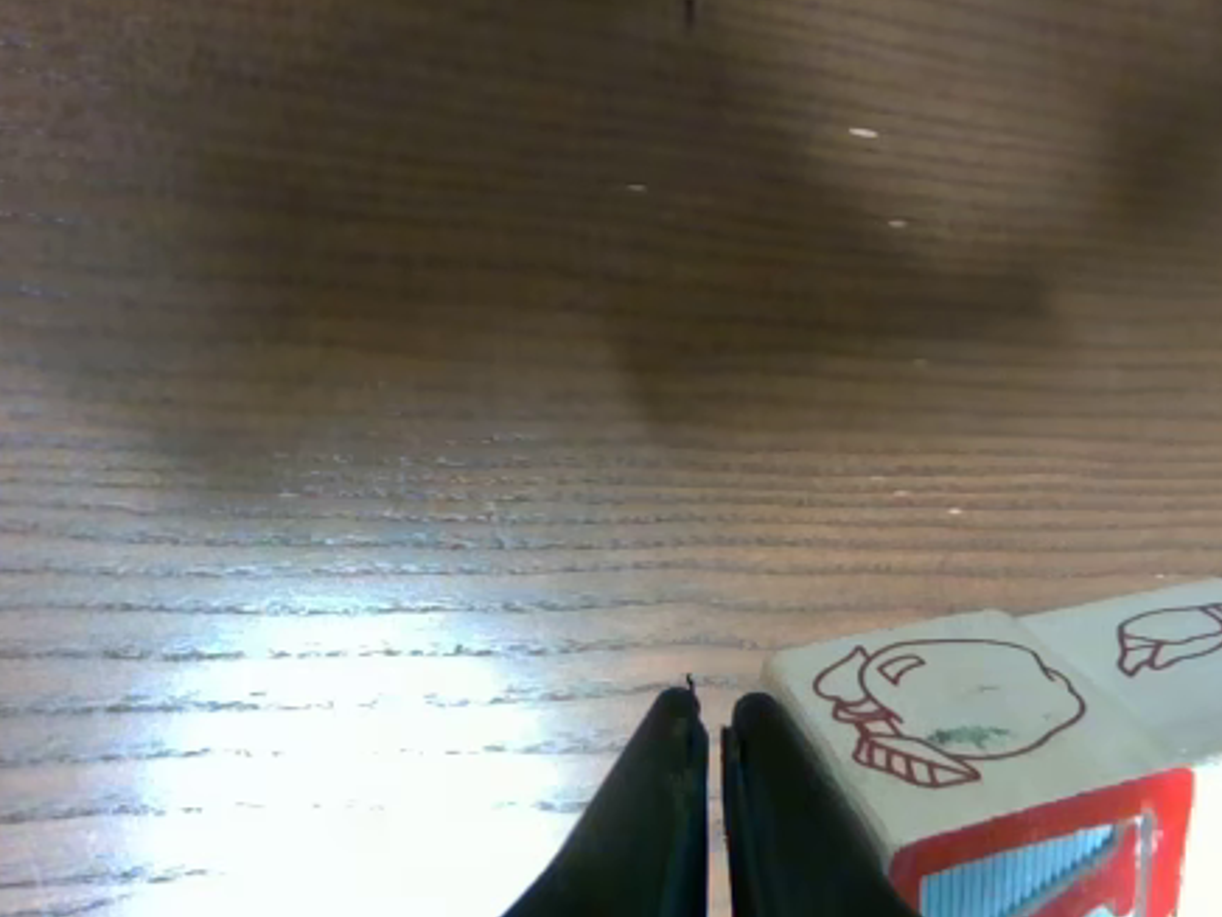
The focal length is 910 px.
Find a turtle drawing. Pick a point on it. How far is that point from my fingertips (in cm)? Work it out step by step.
Where the fingertips would meet: pixel (710, 739), depth ≈ 9.5 cm
Turtle drawing: pixel (954, 705), depth ≈ 8.5 cm
Ahead = object depth − fingertip depth = 8.5 − 9.5 = -1.0 cm
Right of the fingertips ≈ 2.3 cm
Down from the fingertips ≈ -0.7 cm
Distance = √(ahead² + right² + down²) = √((-1.0)² + 2.3² + (-0.7)²) = 2.6 cm
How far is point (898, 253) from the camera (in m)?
0.172
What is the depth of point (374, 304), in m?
0.141
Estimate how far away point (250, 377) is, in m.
0.136
